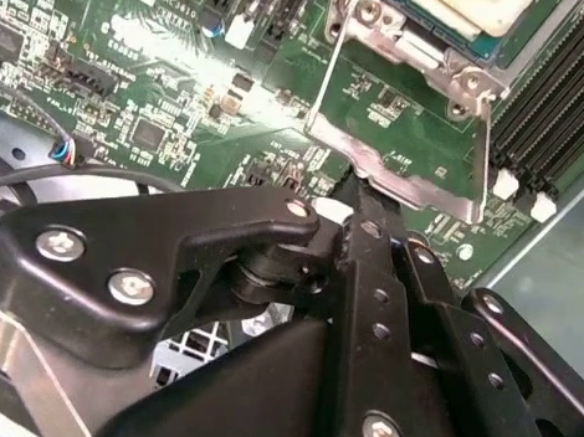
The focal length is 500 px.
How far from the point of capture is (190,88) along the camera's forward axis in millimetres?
193

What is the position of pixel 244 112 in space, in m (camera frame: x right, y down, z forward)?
(-0.018, -0.042, 0.196)

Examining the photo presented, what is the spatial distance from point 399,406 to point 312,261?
49 millimetres

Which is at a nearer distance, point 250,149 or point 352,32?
point 352,32

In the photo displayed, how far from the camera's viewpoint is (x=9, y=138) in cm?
22.3

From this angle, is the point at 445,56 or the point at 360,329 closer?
the point at 360,329

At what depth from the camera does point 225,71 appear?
188 mm

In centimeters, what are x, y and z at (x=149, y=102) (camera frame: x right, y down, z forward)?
(-5.5, -4.5, 19.7)

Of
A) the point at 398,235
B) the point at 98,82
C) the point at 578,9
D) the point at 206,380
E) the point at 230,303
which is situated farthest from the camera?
the point at 98,82

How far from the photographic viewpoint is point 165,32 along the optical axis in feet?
0.599

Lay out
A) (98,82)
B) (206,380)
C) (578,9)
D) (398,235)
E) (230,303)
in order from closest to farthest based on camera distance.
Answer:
1. (206,380)
2. (230,303)
3. (398,235)
4. (578,9)
5. (98,82)

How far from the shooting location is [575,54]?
172 millimetres

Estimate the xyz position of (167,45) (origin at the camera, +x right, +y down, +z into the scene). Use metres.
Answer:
(-0.045, -0.063, 0.185)

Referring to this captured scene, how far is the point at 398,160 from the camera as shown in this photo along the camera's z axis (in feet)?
0.663

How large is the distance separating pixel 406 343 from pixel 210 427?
0.120 ft

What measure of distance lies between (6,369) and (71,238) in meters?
0.021

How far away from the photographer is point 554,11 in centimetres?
16.5

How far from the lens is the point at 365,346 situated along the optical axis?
0.076 meters

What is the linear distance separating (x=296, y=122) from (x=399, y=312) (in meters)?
0.122

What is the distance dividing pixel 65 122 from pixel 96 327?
162mm

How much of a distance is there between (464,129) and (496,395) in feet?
0.446

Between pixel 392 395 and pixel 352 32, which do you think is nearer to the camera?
pixel 392 395

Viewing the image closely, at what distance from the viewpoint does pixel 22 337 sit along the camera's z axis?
0.069 meters
